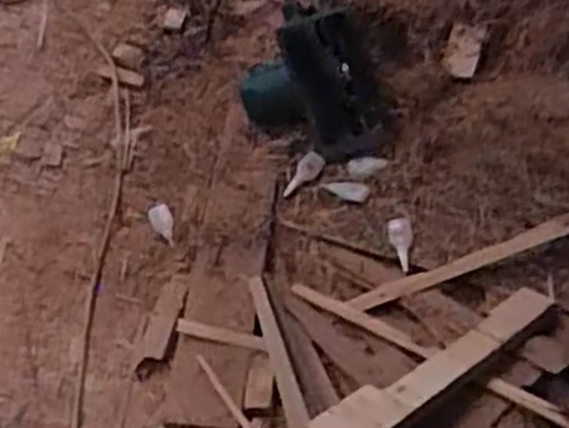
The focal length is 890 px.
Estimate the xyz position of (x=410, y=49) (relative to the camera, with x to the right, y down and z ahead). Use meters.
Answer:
(0.232, -0.301, 1.648)

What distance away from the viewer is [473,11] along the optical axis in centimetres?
162.3

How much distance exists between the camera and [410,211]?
1478 mm

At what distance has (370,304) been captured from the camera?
1.376 m

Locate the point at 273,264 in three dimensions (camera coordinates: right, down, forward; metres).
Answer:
(-0.019, 0.082, 1.455)

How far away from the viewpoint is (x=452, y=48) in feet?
5.289

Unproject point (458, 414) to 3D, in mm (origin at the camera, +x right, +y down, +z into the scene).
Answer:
(218, 251, 1137)

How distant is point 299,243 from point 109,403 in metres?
0.399

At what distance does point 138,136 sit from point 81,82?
23.8 centimetres

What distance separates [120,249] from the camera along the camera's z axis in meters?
1.513

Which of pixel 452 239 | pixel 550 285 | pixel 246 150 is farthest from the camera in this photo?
pixel 246 150

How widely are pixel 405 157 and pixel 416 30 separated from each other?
0.281 meters

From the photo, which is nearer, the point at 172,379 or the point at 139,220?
the point at 172,379

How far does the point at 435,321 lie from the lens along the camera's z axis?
51.78 inches

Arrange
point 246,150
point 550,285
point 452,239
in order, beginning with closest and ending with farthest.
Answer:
1. point 550,285
2. point 452,239
3. point 246,150

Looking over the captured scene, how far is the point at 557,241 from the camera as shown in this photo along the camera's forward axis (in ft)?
4.340

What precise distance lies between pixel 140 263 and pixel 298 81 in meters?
0.453

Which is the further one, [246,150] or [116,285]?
[246,150]

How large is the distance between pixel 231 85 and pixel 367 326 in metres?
0.576

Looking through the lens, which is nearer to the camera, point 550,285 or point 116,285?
point 550,285

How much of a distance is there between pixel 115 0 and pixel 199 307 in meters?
0.825

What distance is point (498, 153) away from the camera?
1.465 meters

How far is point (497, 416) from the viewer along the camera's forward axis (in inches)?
45.59
